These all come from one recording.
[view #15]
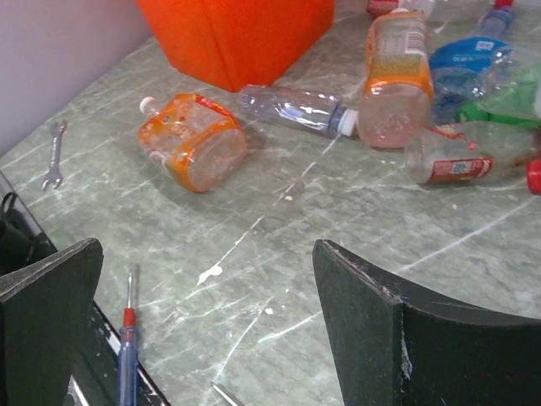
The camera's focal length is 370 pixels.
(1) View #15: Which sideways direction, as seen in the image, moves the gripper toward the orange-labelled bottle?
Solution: Right.
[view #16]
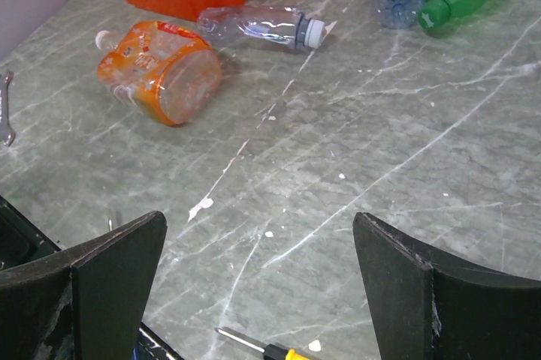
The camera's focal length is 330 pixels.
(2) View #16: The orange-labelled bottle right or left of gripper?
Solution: Left.
